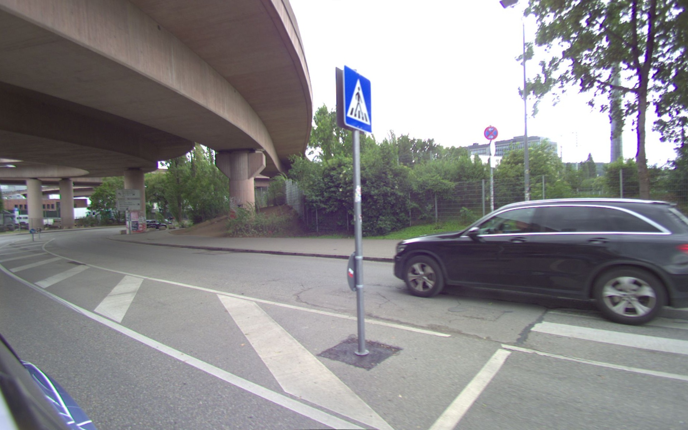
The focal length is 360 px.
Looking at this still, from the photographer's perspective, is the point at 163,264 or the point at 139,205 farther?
the point at 139,205

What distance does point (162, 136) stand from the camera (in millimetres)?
33675

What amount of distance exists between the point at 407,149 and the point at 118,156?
174 ft

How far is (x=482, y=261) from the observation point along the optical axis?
5.61 m

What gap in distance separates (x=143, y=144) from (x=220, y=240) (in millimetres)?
17121

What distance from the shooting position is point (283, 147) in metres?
43.3

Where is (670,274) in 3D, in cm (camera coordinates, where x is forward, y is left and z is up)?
(445, -413, -73)

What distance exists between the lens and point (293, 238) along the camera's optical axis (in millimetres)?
20856

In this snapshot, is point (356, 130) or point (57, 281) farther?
point (57, 281)

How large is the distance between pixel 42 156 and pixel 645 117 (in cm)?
3433

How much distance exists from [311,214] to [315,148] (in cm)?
3716

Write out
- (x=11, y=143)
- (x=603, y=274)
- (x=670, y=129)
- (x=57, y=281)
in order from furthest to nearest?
(x=11, y=143)
(x=670, y=129)
(x=57, y=281)
(x=603, y=274)

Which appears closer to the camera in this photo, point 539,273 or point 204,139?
point 539,273

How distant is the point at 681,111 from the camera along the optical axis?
465 inches

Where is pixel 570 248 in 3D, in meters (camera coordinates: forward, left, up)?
(4.96, -3.21, -0.46)

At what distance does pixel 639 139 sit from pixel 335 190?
13.5 metres

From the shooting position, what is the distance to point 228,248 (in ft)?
56.3

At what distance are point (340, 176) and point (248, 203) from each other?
33.8 ft

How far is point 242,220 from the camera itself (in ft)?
80.0

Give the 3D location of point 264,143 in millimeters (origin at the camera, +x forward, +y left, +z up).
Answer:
(29431, 6100, 5610)

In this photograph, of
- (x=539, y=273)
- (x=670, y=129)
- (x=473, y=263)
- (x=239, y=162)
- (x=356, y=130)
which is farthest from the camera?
(x=239, y=162)

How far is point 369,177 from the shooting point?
57.9ft

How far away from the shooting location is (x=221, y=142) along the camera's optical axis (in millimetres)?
24117
